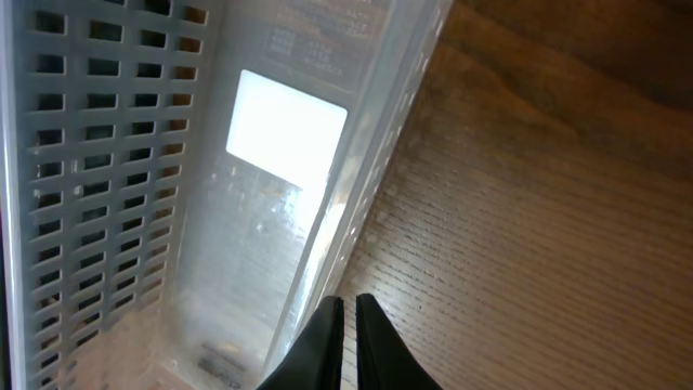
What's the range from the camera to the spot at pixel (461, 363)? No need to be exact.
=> 18 cm
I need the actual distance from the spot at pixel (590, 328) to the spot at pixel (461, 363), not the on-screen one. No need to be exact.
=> 6 cm
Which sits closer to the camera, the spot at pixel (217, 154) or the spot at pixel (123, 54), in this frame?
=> The spot at pixel (123, 54)
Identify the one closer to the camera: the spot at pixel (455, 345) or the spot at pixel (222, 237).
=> The spot at pixel (455, 345)
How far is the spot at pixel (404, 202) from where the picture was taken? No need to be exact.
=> 17 cm
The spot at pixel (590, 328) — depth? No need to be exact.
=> 15 cm
